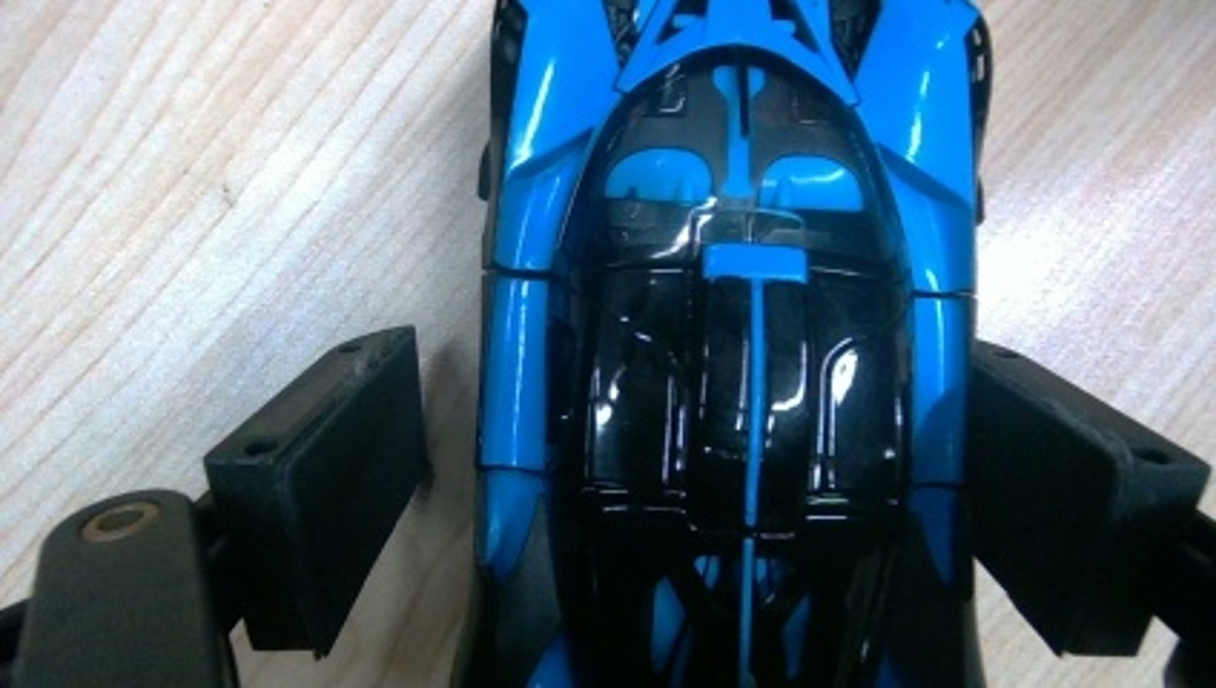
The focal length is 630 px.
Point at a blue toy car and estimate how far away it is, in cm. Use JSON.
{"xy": [732, 156], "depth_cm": 7.2}
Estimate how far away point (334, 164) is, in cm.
10.5
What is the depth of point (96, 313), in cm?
10.3
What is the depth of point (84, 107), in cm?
10.5
